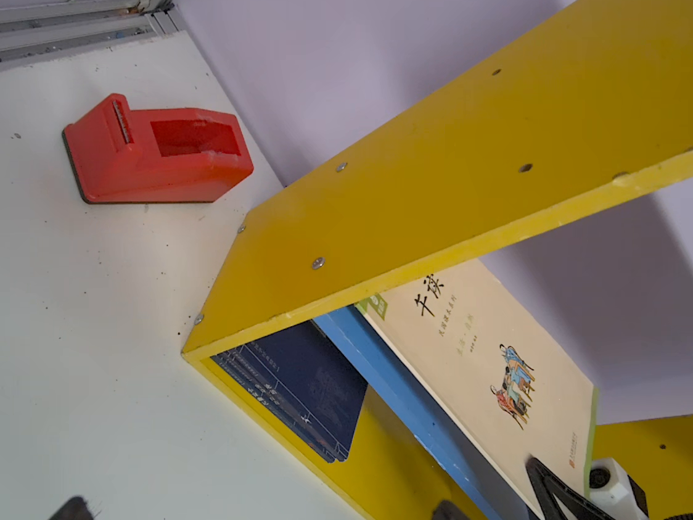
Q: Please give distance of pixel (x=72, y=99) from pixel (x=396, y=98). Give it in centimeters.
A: 36.5 cm
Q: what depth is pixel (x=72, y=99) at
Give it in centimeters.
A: 32.8 cm
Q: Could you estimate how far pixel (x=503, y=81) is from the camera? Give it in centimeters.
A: 31.8 cm
